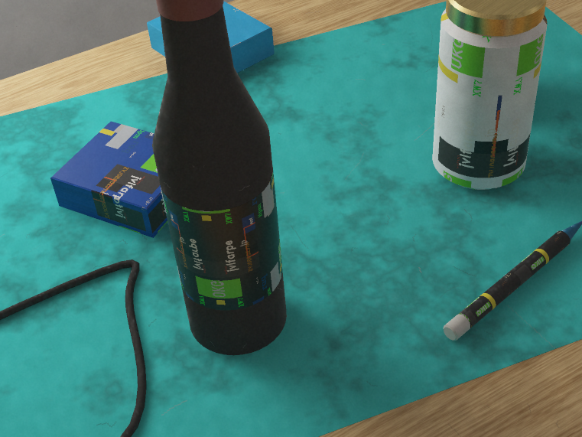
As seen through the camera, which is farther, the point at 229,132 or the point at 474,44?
the point at 474,44

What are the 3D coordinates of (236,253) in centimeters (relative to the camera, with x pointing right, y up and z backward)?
(-2.9, -1.9, -46.7)

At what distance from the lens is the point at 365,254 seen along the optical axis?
577 mm

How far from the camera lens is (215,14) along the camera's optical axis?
1.292 ft

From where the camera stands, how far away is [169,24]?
394mm

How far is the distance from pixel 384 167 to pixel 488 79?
0.118m

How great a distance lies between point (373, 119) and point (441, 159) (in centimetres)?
9.0

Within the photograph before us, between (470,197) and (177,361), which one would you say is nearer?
(177,361)

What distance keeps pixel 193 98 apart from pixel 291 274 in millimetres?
185

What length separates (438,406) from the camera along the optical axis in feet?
1.602

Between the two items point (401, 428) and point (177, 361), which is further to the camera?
point (177, 361)

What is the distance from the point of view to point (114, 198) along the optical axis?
0.592m

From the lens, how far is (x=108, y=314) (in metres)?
0.553

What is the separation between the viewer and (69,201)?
62.0 centimetres

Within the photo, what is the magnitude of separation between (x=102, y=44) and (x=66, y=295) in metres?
0.636

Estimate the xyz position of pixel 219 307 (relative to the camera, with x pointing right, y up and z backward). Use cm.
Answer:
(-4.0, -5.0, -49.4)

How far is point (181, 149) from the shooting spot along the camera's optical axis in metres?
0.427
